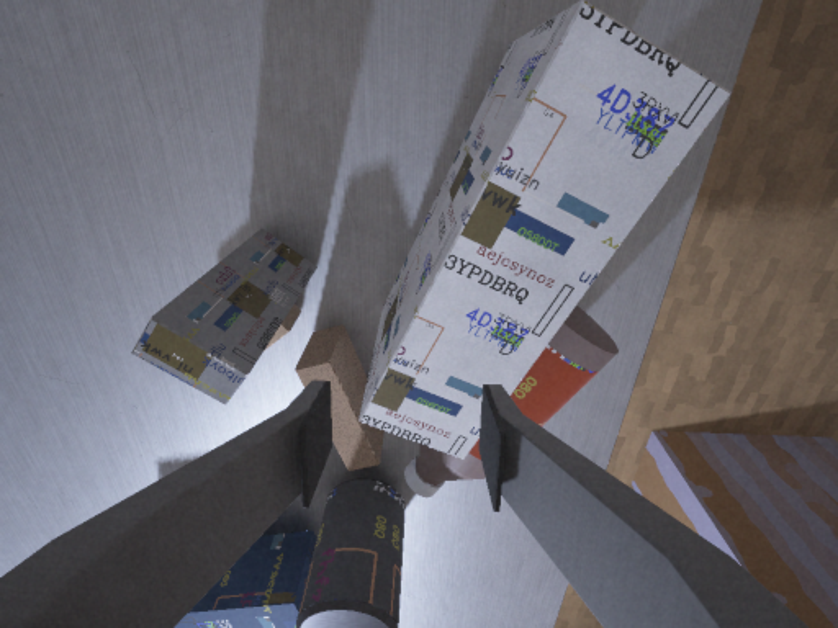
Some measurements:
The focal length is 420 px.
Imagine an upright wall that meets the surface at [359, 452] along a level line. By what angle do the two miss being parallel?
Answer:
around 90 deg
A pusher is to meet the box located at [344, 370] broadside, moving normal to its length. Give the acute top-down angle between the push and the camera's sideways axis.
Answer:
around 19 deg
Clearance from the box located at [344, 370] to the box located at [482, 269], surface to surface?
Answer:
around 3.3 centimetres
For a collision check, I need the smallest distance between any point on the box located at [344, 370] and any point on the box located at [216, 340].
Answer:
around 3.4 centimetres
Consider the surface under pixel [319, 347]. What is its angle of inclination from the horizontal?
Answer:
around 90 deg
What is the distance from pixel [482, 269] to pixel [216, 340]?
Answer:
around 11.5 centimetres
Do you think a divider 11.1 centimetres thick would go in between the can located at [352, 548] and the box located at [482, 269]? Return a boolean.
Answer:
true
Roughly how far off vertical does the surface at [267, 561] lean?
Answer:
around 0 deg
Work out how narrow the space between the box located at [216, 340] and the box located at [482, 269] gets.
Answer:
around 5.2 centimetres
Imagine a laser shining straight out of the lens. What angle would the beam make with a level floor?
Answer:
around 62 deg
